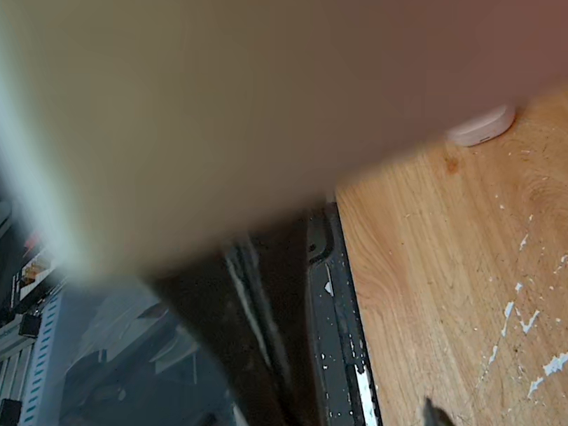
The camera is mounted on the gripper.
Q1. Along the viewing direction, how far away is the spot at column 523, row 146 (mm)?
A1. 365 mm

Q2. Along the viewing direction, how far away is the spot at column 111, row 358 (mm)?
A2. 590 mm

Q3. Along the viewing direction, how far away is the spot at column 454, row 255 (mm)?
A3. 368 mm

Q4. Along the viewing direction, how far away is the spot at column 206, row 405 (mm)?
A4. 467 mm

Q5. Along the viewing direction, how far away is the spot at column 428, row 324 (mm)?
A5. 360 mm

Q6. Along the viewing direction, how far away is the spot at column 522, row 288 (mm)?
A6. 326 mm

